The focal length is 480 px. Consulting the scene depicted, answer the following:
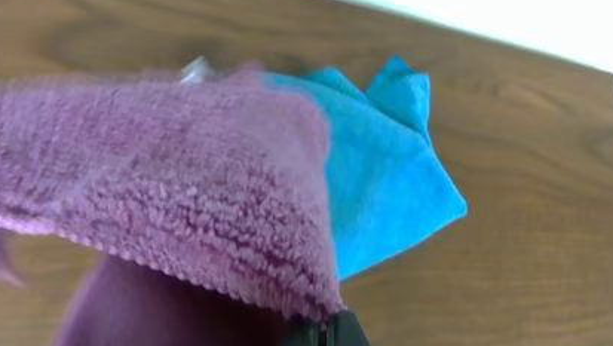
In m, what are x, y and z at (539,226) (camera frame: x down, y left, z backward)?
(0.049, -0.213, -0.432)

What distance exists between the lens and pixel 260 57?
14.97 inches

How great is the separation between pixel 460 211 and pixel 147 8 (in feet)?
0.91

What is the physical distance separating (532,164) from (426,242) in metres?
0.15

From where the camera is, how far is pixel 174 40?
14.12 inches

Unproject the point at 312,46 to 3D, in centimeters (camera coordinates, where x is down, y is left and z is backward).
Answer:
(-10.5, -0.5, -40.2)

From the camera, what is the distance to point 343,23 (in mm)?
421

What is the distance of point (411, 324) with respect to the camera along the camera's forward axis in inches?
14.18

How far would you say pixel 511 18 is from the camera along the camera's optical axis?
18.25 inches

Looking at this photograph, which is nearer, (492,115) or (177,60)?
(177,60)

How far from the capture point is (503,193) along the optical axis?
42.8 centimetres

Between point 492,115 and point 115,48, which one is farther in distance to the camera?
point 492,115

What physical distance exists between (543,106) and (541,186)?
0.289 feet

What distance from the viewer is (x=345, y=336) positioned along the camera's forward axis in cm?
8.1

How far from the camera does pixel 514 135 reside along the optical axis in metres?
0.45

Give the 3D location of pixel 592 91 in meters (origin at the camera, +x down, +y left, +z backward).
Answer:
(-0.089, -0.312, -0.514)

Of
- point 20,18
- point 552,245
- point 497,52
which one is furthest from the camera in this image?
point 497,52

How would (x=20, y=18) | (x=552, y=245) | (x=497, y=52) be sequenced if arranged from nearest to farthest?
1. (x=20, y=18)
2. (x=552, y=245)
3. (x=497, y=52)

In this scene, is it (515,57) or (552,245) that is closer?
(552,245)

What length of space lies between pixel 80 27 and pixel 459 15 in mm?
331

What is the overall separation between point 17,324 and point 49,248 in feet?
0.15

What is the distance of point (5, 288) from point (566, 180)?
46.7 centimetres

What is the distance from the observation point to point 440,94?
1.429 feet
